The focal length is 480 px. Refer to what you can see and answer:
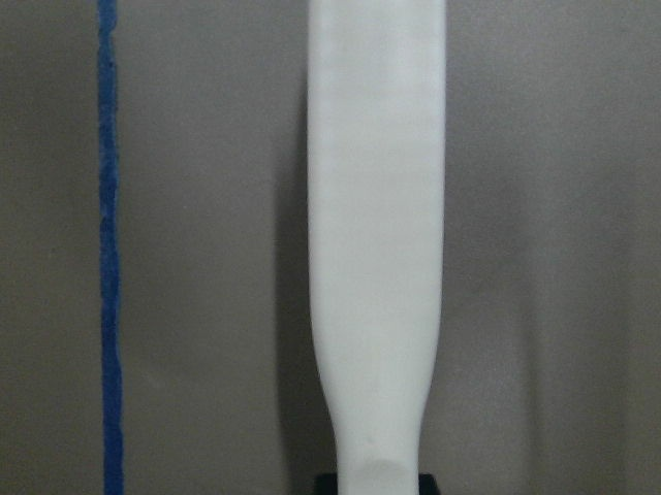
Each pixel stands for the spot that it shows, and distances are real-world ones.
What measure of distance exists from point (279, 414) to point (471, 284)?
107mm

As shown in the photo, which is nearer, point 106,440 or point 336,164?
point 336,164

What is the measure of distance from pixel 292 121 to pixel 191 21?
0.067 meters

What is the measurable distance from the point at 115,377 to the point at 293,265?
101 millimetres

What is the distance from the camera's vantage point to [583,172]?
0.213 m

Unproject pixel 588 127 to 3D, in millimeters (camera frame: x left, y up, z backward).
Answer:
(-114, 53, -213)

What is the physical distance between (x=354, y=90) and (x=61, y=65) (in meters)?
0.170

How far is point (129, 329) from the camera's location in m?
0.226

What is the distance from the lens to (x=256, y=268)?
8.73 inches

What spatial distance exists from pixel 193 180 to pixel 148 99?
0.044 meters

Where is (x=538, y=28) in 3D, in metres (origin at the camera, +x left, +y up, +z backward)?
(-0.093, 0.098, -0.214)

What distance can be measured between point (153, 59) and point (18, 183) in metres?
0.088

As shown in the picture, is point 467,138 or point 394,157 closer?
point 394,157

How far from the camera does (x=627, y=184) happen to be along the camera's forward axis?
8.34 inches

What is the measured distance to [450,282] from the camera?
21.7 centimetres

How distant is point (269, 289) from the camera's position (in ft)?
0.727

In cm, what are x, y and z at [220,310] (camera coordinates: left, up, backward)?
(5.2, -3.0, -22.3)

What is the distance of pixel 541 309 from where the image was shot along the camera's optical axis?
8.45 inches

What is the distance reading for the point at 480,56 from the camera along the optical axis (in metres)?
0.215

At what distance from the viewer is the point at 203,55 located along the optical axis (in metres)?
0.222
